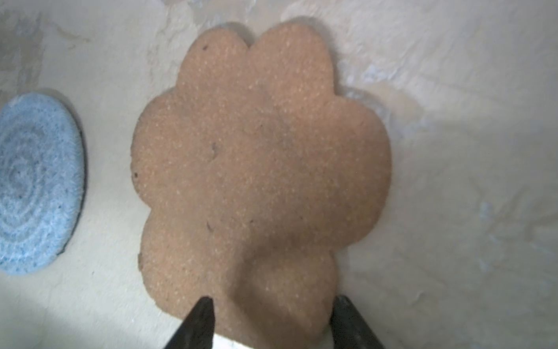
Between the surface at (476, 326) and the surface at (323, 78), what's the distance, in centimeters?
9.1

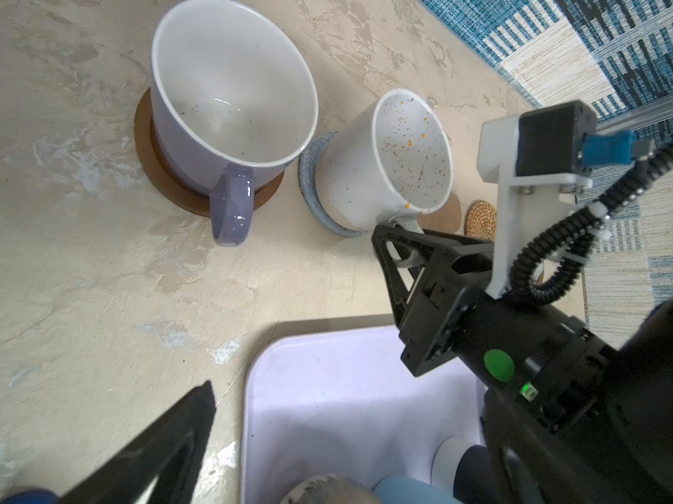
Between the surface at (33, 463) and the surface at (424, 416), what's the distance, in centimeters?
31.2

